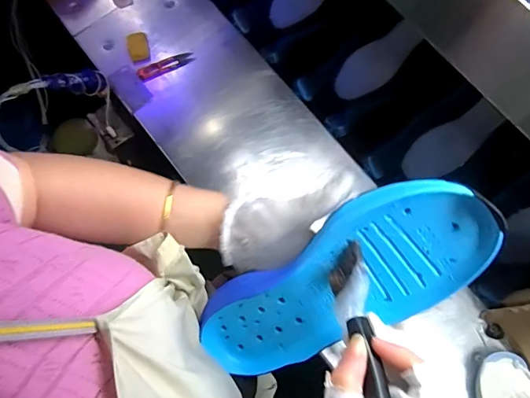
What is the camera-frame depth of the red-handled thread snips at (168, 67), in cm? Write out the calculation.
Edge pixels: (138, 76), (193, 54)
Physical span across the line of sight: about 10.4 cm
Span in pixels = sqrt((193 - 138)^2 + (76 - 54)^2) = 59 px
Focal length: about 440 px
Distance = focal length * physical span / span in pixels = 440 * 10.4 / 59 = 77.6 cm
